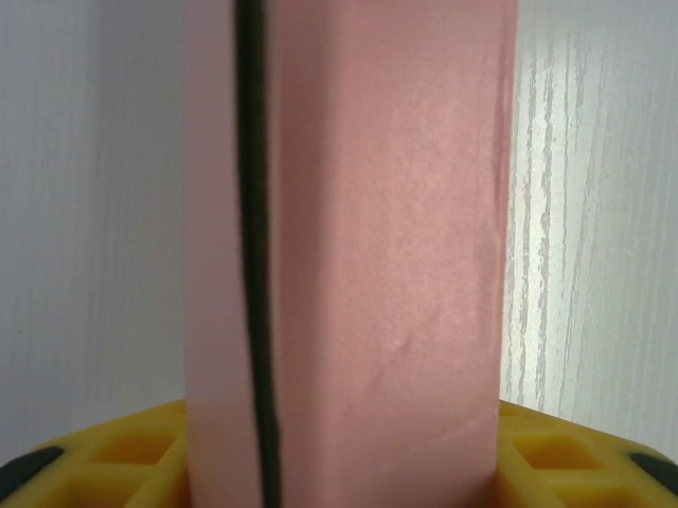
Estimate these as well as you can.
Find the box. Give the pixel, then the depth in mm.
[380, 265], 57 millimetres
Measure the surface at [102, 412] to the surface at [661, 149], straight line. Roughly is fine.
232 millimetres
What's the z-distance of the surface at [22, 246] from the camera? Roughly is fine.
155 millimetres
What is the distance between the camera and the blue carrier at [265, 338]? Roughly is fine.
There isn't a blue carrier in this view.
